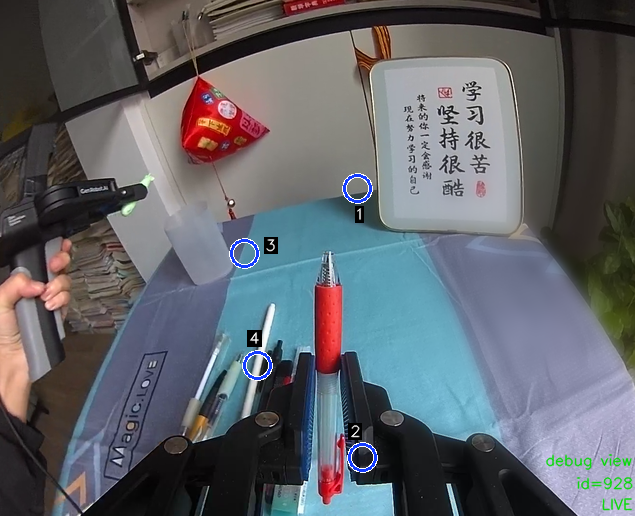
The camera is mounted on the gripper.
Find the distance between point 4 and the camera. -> Roughly 258 millimetres
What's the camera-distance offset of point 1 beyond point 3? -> Roughly 286 millimetres
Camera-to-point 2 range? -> Roughly 65 millimetres
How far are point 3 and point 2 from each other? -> Roughly 394 millimetres
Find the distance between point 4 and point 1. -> Roughly 559 millimetres
